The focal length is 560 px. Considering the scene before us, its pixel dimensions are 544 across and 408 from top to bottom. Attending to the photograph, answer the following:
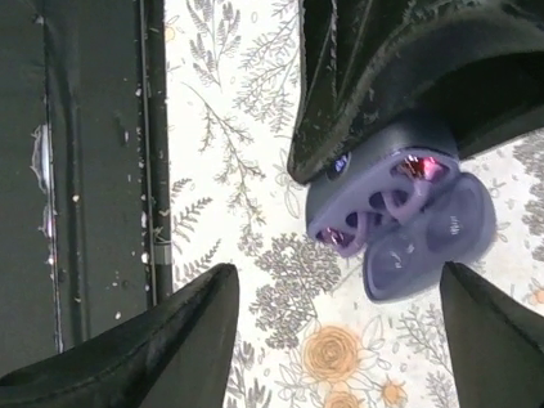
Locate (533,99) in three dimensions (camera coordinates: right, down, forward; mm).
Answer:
(71, -28, 144)

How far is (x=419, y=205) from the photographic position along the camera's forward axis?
0.157m

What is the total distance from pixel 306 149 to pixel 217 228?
220 millimetres

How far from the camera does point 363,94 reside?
0.143 metres

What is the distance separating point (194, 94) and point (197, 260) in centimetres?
11.6

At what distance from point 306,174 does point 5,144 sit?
0.280 metres

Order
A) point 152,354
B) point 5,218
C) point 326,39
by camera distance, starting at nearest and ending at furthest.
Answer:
point 152,354 → point 326,39 → point 5,218

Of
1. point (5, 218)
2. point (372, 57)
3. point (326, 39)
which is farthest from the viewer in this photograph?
point (5, 218)

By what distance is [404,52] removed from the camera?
0.122 m

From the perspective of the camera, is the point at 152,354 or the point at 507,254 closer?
the point at 152,354

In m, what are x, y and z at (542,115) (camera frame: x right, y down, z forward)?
(0.076, -0.025, 0.147)

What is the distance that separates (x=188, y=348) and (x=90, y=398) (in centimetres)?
3.7

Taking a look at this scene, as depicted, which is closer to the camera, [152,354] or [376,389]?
[152,354]

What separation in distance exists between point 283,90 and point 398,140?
0.832ft

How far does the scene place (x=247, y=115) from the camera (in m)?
0.398

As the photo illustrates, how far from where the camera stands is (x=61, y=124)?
15.59 inches

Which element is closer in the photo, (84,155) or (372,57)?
(372,57)

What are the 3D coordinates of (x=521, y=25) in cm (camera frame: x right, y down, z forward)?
(4.5, -3.2, 9.5)

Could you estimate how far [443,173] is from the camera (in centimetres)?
15.7

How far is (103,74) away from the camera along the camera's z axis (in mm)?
397

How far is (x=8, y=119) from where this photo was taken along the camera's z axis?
394 mm

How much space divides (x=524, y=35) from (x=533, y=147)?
0.332m

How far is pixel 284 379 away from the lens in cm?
39.6
